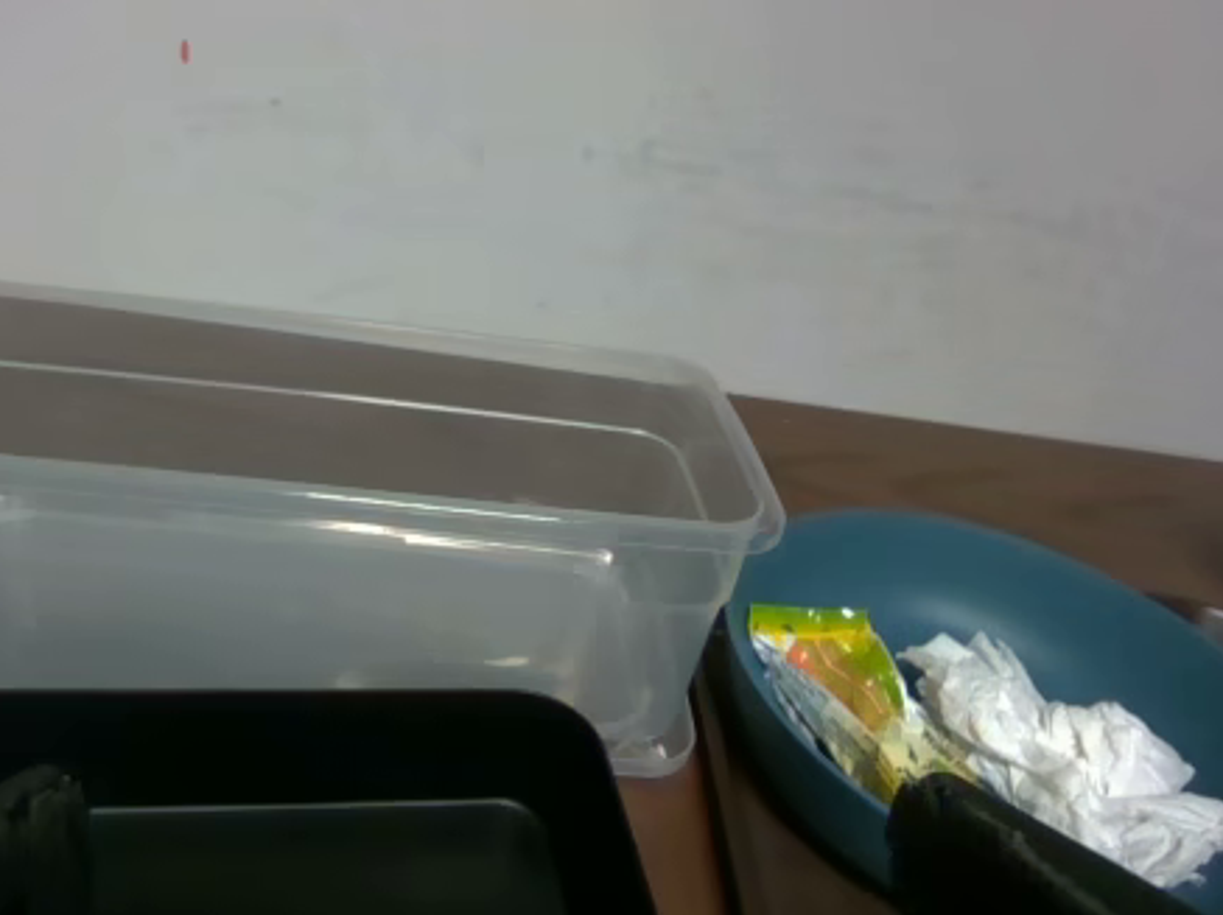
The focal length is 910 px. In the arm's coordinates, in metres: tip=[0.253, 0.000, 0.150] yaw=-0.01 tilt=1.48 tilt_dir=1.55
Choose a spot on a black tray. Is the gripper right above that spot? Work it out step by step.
Black tray: pixel (362, 846)
Going straight down, the gripper lands: below the picture
Error right in the picture ≈ -0.017 m
Error up in the picture ≈ 0.120 m
Picture right, in the arm's axes = (cos(yaw), sin(yaw)) = (cos(-0.01), sin(-0.01)) = (1.000, -0.010)
Picture up, in the arm's axes = (-sin(yaw), cos(yaw)) = (0.010, 1.000)
Move = error right × picture right + error up × picture up = -0.017 × (1.000, -0.010) + 0.120 × (0.010, 1.000) = (-0.016, 0.120) m
Goal = tip + move = (0.253, 0.000) + (-0.016, 0.120) = (0.237, 0.120) m
Distance to move = √((-0.016)² + 0.120²) = 0.121 m
Lined up (within 0.02 m)? 0.121 ≥ 0.02, so no
